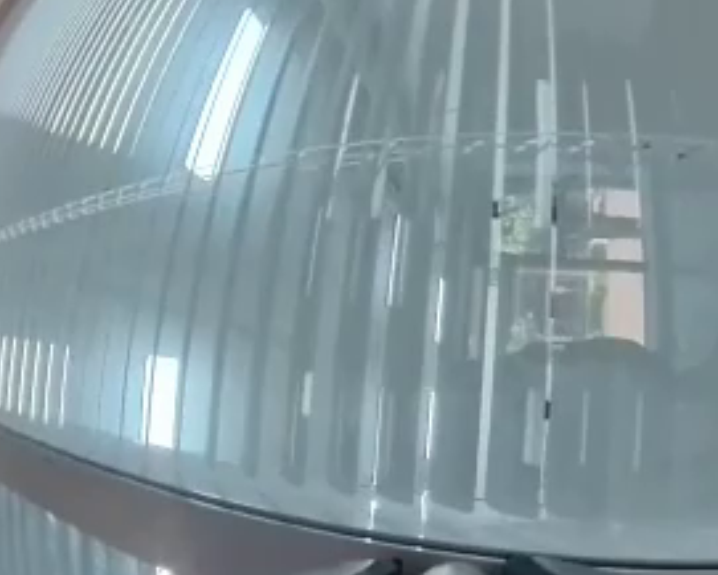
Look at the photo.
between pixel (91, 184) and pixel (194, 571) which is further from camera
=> Pixel (91, 184).
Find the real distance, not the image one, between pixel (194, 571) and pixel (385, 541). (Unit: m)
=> 0.081 m.
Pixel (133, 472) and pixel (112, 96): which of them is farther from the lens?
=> Pixel (112, 96).
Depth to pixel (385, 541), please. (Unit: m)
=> 0.107 m.
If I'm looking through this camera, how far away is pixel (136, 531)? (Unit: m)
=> 0.145 m.
